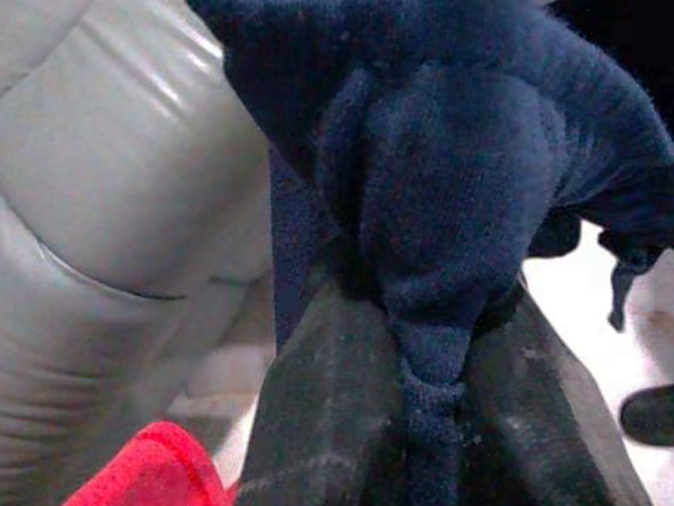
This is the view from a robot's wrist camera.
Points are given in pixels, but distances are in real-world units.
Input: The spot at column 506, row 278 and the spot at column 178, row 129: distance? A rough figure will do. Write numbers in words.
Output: Forty centimetres
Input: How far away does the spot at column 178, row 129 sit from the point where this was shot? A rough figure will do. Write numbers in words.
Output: Forty-three centimetres
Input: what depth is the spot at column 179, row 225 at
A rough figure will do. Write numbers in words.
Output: Forty-seven centimetres
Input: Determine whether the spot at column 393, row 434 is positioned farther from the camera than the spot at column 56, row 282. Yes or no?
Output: No
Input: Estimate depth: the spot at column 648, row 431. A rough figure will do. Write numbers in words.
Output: Fifty-nine centimetres
